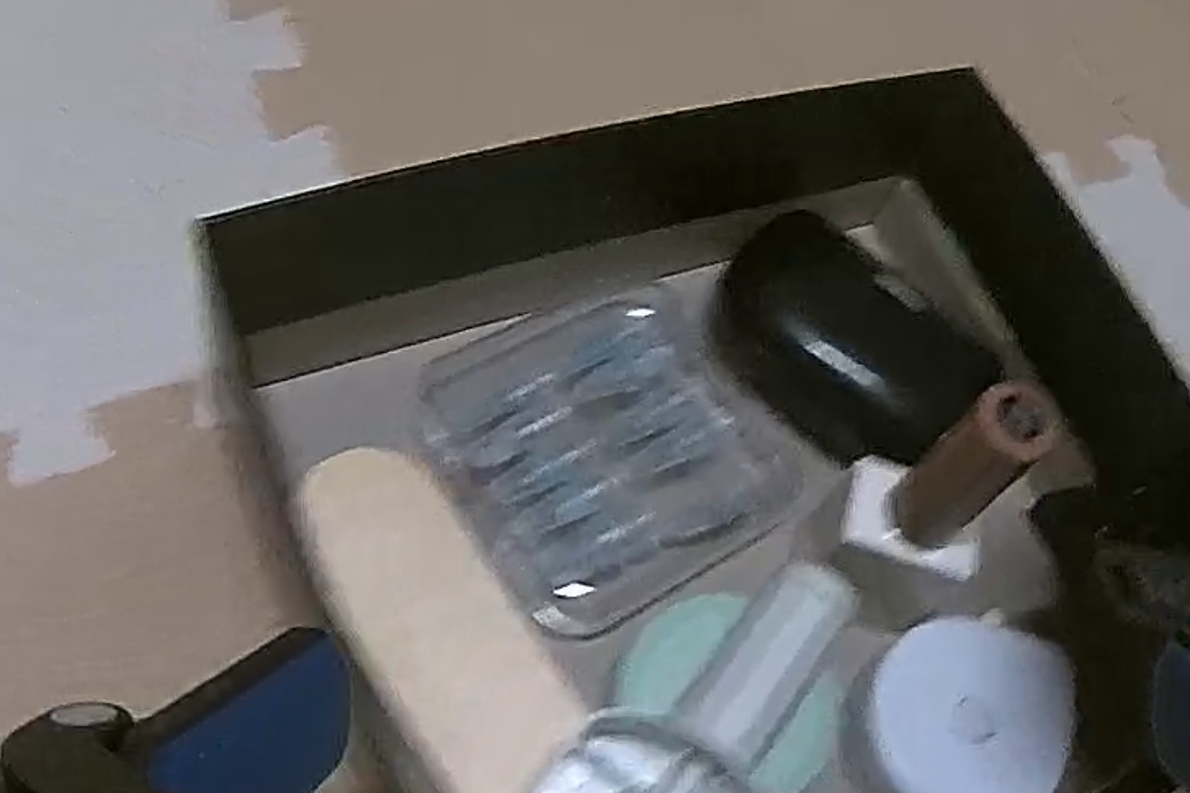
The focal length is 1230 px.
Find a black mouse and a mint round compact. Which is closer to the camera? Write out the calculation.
Black mouse: at (837, 334), depth ~ 29.9 cm
Mint round compact: at (672, 658), depth ~ 25.6 cm
Comparison: 25.6 < 29.9
Closer to the camera: mint round compact
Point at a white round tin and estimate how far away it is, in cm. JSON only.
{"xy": [968, 726], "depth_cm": 26.7}
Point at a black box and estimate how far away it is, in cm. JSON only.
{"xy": [1099, 277], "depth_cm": 28.9}
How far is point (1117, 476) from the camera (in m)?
0.30
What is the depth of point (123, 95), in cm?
30.1
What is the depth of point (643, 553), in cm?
27.2
